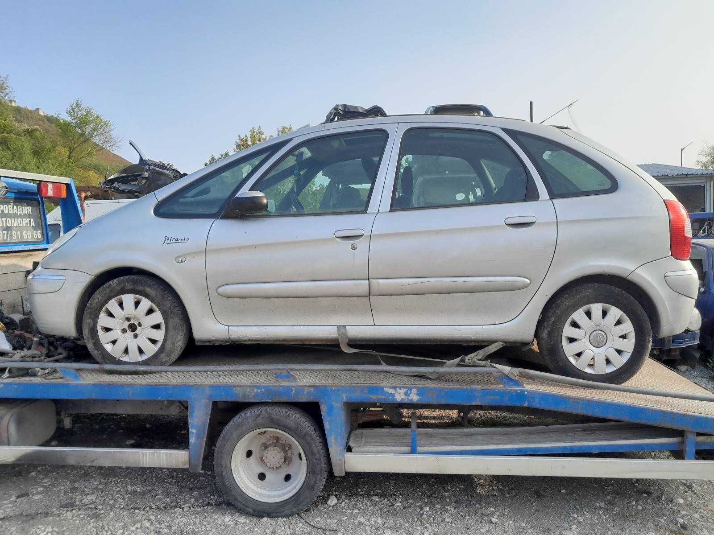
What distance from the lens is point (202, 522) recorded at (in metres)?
2.84

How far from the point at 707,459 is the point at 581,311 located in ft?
3.71

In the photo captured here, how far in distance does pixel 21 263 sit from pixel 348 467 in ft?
11.1

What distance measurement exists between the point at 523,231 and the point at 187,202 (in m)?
2.09

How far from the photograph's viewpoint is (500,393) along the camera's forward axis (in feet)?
8.93

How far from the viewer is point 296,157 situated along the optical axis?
332 centimetres

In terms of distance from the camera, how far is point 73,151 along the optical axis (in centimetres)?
4950

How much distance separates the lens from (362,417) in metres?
3.24

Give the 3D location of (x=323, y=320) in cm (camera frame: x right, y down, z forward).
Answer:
(-20, 32, 305)

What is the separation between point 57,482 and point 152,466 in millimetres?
1026

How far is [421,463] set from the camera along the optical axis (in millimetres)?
2791

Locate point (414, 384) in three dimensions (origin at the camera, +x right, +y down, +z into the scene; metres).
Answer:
(0.32, 0.65, 2.82)

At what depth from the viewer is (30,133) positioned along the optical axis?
4478 cm

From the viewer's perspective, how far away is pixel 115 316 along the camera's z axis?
3.12m

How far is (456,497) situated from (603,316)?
142 centimetres

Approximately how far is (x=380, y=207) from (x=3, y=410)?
261 cm

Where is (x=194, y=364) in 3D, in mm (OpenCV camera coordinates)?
(-1069, 641, 3314)

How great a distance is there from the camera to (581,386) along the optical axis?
2.80 metres
